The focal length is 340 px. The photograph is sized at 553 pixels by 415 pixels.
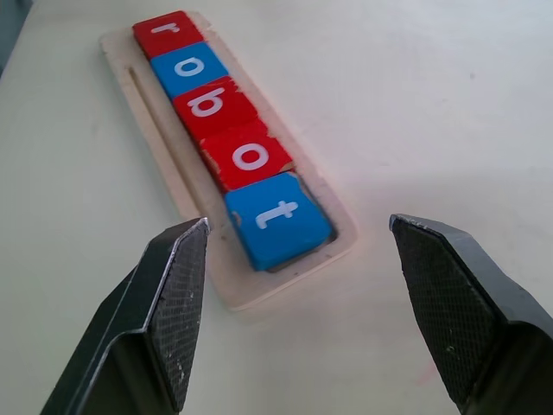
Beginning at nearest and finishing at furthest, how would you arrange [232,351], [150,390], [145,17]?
[150,390]
[232,351]
[145,17]

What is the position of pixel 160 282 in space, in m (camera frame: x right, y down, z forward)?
(-0.022, 0.014, 0.066)

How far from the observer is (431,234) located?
80mm

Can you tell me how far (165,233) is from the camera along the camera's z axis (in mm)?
84

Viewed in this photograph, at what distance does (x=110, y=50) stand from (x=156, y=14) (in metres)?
0.046

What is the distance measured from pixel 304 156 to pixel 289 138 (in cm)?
1.1

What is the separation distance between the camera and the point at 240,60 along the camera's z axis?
19.2 cm

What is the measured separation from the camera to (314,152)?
0.160 metres

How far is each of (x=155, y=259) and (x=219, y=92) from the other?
11.3 centimetres

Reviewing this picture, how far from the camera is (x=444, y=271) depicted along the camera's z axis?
7.3cm

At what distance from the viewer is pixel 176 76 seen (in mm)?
168

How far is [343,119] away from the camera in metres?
0.170

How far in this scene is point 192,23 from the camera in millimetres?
189

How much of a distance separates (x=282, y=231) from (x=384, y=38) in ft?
0.496

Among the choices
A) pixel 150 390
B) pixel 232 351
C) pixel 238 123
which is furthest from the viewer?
pixel 238 123

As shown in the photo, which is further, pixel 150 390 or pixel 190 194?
pixel 190 194

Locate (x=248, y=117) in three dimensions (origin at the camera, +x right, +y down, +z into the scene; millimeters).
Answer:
(-11, -41, 155)

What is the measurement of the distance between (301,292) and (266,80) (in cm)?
11.7

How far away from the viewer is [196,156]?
0.494ft

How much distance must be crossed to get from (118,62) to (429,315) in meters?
0.189

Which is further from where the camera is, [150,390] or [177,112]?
[177,112]

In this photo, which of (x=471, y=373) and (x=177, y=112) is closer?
(x=471, y=373)

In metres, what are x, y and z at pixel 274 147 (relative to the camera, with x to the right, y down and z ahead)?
(0.001, -0.026, 0.147)
